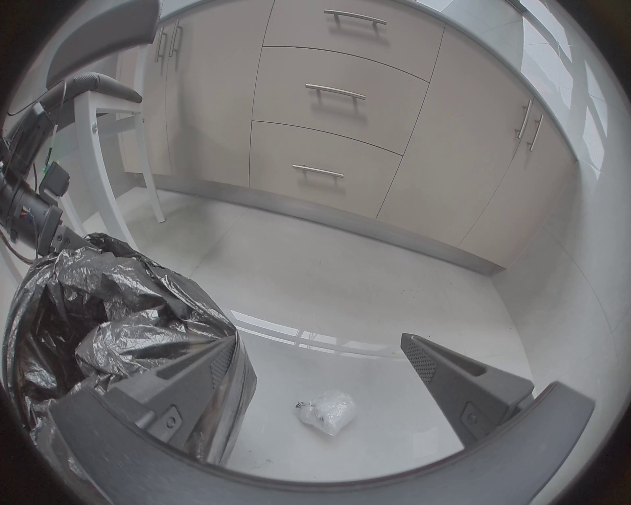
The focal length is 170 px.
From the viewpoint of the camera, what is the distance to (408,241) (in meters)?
0.656

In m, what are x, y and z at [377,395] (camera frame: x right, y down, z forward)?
(0.124, 0.284, 0.267)

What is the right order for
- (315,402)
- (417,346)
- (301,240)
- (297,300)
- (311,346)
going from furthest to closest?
(301,240)
(297,300)
(311,346)
(315,402)
(417,346)

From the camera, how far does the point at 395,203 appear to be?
50.9 centimetres

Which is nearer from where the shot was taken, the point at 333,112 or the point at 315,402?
the point at 315,402

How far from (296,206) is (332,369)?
548 millimetres

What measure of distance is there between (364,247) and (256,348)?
484 mm

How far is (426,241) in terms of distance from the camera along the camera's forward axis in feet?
2.093

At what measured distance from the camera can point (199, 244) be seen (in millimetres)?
463

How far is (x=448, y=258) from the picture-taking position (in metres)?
0.674

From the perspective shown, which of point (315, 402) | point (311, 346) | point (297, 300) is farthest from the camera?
point (297, 300)

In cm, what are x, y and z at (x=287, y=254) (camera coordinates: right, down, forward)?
(-8.3, 0.4, 51.3)

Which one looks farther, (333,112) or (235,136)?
(235,136)

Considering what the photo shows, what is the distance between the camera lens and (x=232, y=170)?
516mm

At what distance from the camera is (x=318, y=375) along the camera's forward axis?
11.22 inches

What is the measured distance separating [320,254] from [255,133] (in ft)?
1.396

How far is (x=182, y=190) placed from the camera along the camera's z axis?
0.657 m

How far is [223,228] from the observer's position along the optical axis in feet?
1.770

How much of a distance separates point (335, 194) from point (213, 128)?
46.0 cm

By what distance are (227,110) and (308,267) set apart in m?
0.542

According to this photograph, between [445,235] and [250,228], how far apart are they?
71.6 centimetres

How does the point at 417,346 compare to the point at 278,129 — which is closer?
the point at 417,346

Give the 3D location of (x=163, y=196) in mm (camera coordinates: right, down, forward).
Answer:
(-721, -269, 618)
